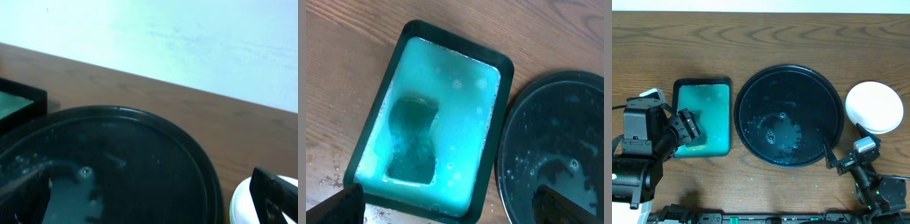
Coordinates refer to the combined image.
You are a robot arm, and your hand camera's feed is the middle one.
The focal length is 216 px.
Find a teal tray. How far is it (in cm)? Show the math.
Location: (490, 165)
Edges: (405, 212), (473, 43)
Size in the image = sqrt((473 - 405)**2 + (212 - 43)**2) = 182 px
Physical size ~ 28.0 cm
Depth = focal length * physical size / size in the image = 216 * 28.0 / 182 = 33.2 cm
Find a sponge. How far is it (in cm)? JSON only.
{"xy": [412, 143], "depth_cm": 32.0}
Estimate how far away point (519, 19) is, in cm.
42.0
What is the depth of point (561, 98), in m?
0.40
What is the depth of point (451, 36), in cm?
34.6
